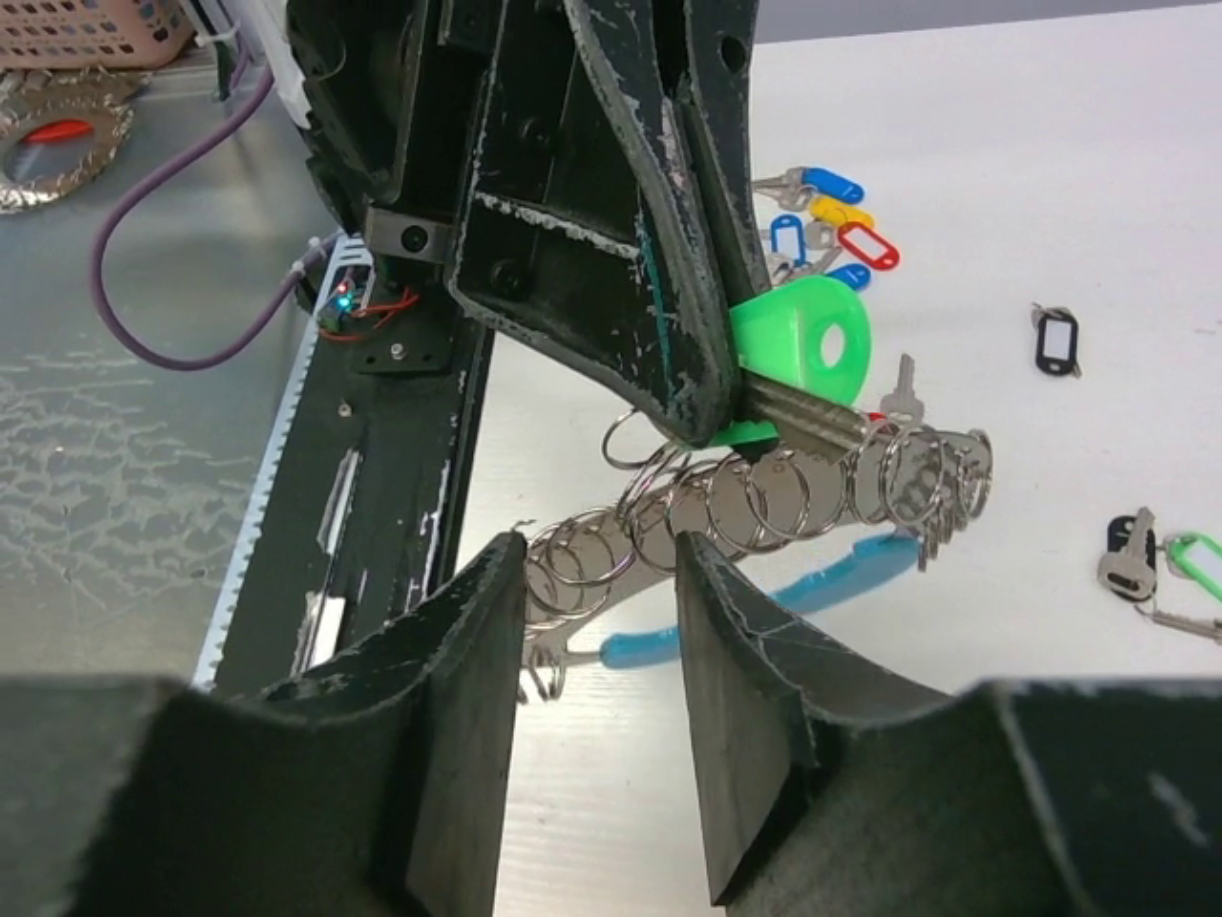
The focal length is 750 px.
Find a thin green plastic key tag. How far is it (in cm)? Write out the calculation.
Position in the image: (783, 325)
Edges: (735, 307), (870, 352)
Span in the image = √((870 - 735)² + (352 - 307)²) = 142 px
Real span ≈ 2.2 cm
Distance from the camera = focal length × real span / span in the image = 750 × 2.2 / 142 = 11.6 cm
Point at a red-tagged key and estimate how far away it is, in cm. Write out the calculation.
Position in the image: (860, 239)
Edges: (840, 226), (896, 266)
Span in the image = √((896 - 840)² + (266 - 226)²) = 69 px
Real span ≈ 4.9 cm
Distance from the camera = focal length × real span / span in the image = 750 × 4.9 / 69 = 53.3 cm
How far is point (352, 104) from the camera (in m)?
0.261
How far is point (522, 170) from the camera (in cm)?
15.7
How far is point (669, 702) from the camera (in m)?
0.376
